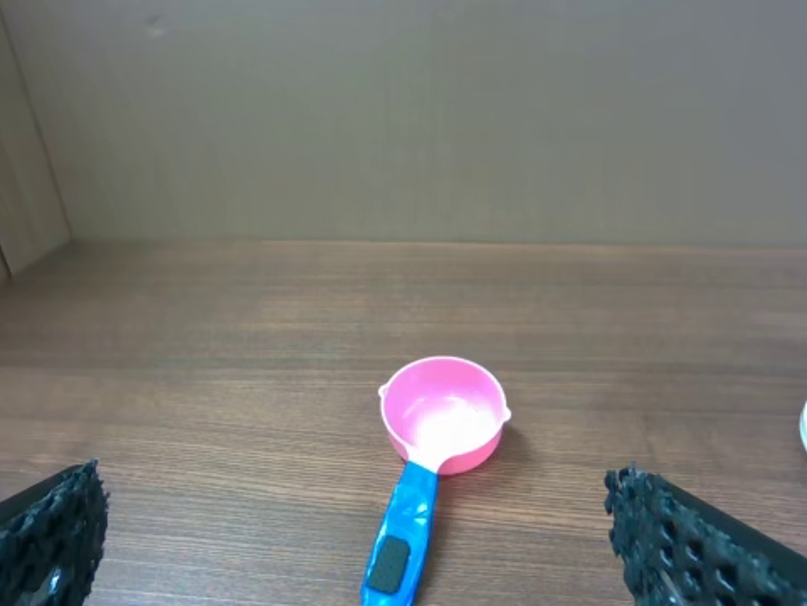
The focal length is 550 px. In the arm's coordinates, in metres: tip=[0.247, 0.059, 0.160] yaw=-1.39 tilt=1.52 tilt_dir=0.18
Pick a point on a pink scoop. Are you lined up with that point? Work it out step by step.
Pink scoop: at (446, 413)
Spot straight below the gripper: below the image
Error right in the image ≈ 0.039 m
Error up in the image ≈ 0.204 m
Image right, in the arm's axes = (cos(yaw), sin(yaw)) = (cos(-1.39), sin(-1.39)) = (0.180, -0.984)
Image up, in the arm's axes = (-sin(yaw), cos(yaw)) = (0.984, 0.180)
Move = error right × image right + error up × image up = 0.039 × (0.180, -0.984) + 0.204 × (0.984, 0.180) = (0.208, -0.002) m
Target = tip + move = (0.247, 0.059) + (0.208, -0.002) = (0.455, 0.057) m
Length of the move = √(0.208² + (-0.002)²) = 0.208 m
Lined up (within 0.02 m)? 0.208 ≥ 0.02, so no
